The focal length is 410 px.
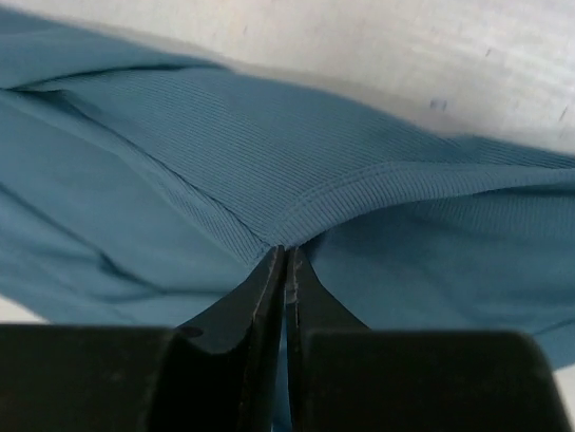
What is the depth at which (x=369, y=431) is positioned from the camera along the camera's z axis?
0.095 feet

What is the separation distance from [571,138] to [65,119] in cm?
24.6

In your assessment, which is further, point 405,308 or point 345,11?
point 405,308

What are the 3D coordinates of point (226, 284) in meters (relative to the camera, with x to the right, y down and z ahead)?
(-0.034, 0.038, 0.230)

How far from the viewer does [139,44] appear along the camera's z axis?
21.9 centimetres

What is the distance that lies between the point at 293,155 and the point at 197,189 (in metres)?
0.053

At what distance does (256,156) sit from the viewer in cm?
18.9

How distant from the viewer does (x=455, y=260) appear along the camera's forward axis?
183 mm

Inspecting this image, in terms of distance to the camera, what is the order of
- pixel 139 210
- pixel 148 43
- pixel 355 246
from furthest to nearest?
pixel 139 210 > pixel 148 43 > pixel 355 246

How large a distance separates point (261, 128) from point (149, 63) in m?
0.070

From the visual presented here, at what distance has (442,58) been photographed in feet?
0.552

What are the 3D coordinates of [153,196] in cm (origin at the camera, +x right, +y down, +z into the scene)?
(-7.4, -1.1, 23.2)

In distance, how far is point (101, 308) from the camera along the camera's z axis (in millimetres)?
269

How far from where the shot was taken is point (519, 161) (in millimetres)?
161

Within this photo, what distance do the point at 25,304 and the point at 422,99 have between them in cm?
29.6

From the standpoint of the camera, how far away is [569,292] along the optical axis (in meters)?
0.168

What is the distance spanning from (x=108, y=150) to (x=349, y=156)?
0.466 ft

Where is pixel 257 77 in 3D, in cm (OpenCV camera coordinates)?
(-1.4, -6.7, 20.0)

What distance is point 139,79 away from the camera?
0.209 metres

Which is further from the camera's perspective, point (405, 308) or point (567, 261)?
point (405, 308)

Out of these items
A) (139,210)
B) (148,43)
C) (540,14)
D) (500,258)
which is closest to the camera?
(540,14)

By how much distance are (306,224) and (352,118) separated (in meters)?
0.051

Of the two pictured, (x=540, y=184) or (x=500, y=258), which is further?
(x=500, y=258)
